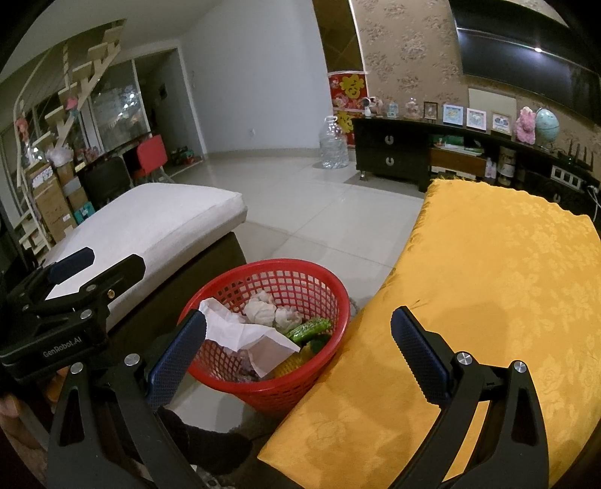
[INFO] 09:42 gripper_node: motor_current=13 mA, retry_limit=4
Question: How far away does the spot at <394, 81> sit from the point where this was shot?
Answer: Around 127.8 cm

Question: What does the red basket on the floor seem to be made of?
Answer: Plastic

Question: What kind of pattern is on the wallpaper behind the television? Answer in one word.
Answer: Floral

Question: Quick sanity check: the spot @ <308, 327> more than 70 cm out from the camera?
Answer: No

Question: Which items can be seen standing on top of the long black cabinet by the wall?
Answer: Picture frames, a globe, a pink ornament

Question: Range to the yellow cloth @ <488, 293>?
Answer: Around 21.6 cm

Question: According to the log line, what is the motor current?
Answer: 13 mA

